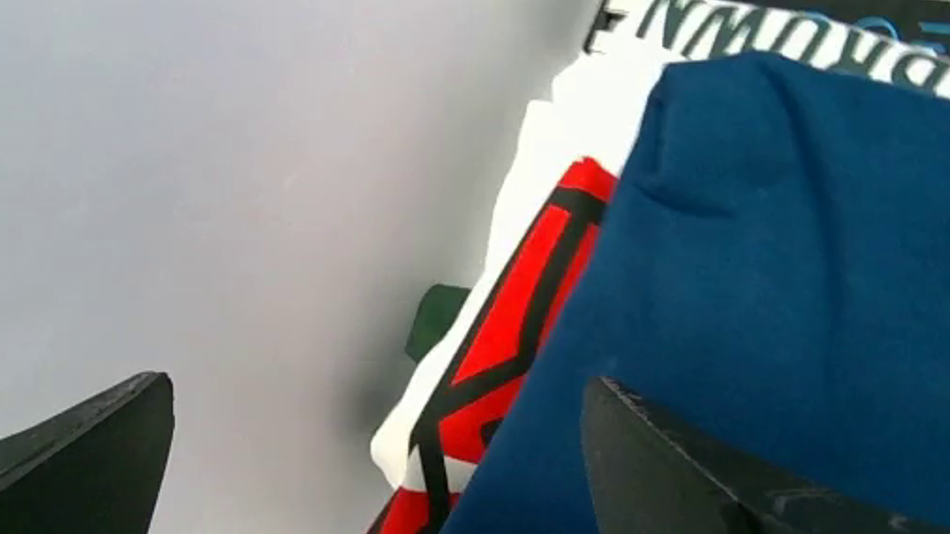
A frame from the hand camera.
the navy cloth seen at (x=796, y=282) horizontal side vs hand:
Right
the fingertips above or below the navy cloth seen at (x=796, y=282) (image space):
Below
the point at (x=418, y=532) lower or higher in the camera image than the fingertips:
Lower
